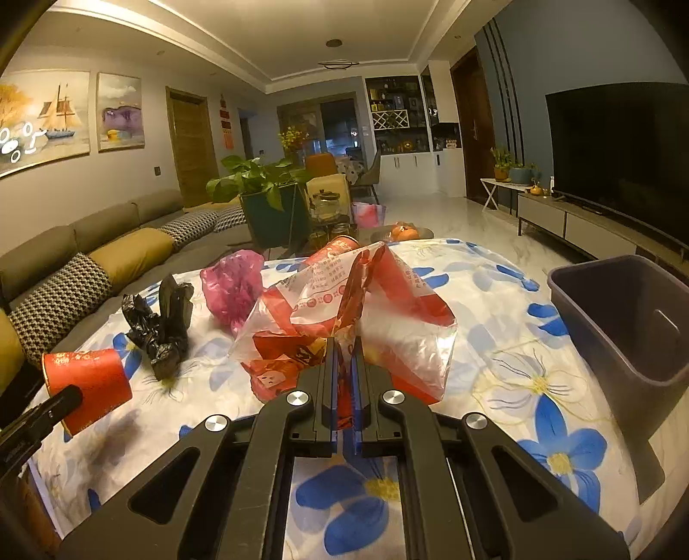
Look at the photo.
How far away from the viewer does pixel (539, 140) sit, in mm? Reply in plain English.

The photo places pixel (539, 140) at a depth of 1759 mm.

How far is pixel (184, 306) from me, looking through this camera, in mm? Reply in plain English.

Relative to the camera, pixel (184, 306) sits at a depth of 282 mm.

Is pixel (283, 260) in front of pixel (288, 238), as seen from the camera? Yes or no?

Yes.

Now determine: pixel (167, 445) or pixel (373, 197), which is farther from the camera? Reply in plain English.

From the camera's viewpoint, the farther of pixel (167, 445) and pixel (373, 197) is pixel (373, 197).

